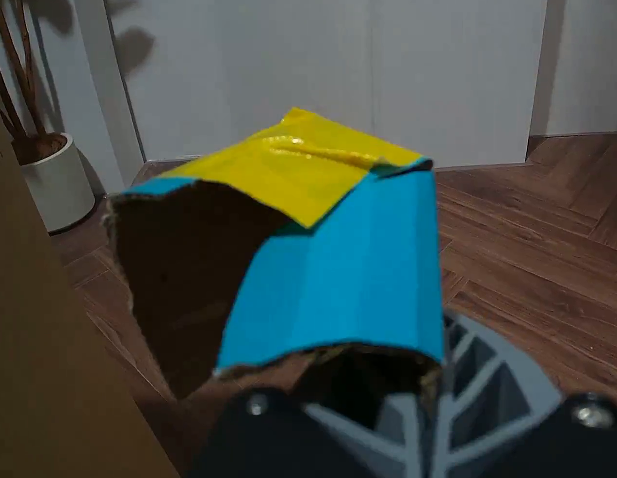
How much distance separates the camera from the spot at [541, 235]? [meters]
1.152 meters, roughly.
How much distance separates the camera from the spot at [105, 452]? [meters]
0.456 meters, roughly.
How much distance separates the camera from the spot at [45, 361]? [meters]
0.381 meters, roughly.
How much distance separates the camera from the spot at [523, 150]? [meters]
1.447 meters, roughly.
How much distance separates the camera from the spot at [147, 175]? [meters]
1.642 meters, roughly.
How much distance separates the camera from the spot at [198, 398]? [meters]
0.915 meters, roughly.
